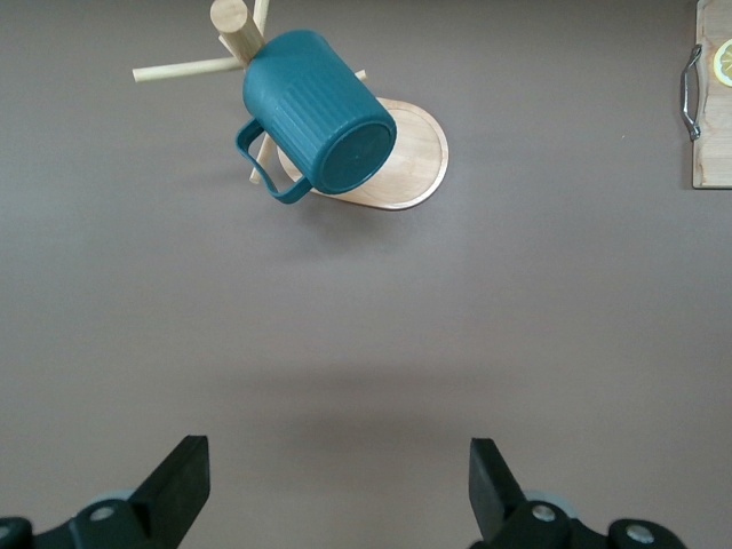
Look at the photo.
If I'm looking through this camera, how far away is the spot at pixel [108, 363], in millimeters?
about 583mm
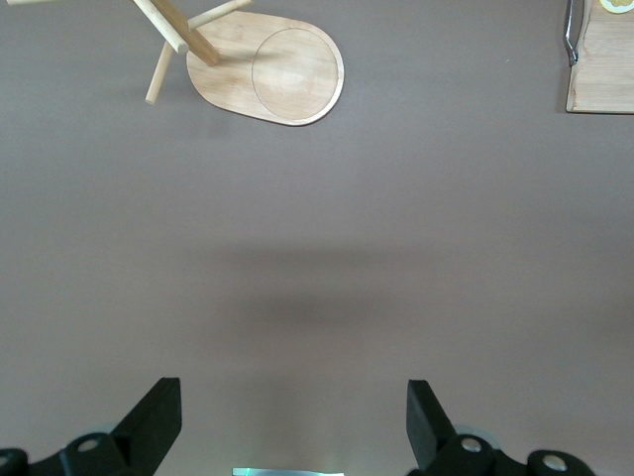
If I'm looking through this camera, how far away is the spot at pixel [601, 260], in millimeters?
about 582mm
